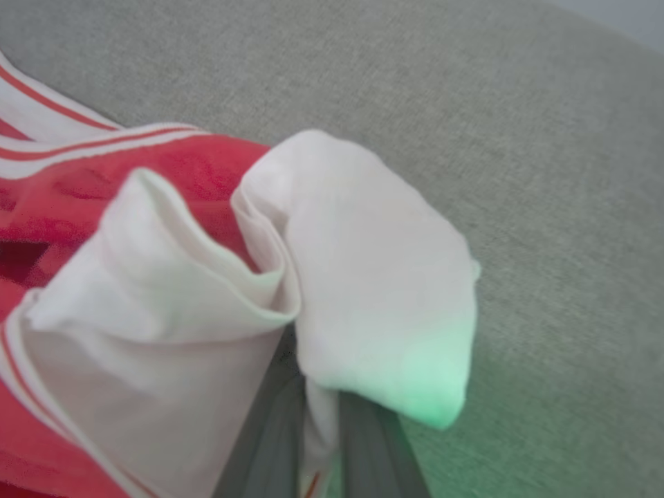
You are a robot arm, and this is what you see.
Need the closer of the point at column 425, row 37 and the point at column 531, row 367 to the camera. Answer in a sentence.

The point at column 425, row 37 and the point at column 531, row 367 differ in depth, and the closer of them is the point at column 531, row 367.

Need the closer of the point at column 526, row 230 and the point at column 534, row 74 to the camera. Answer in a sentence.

The point at column 526, row 230 and the point at column 534, row 74 differ in depth, and the closer of them is the point at column 526, row 230.

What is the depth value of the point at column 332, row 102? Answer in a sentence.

The camera sees the point at column 332, row 102 at a depth of 15.7cm.

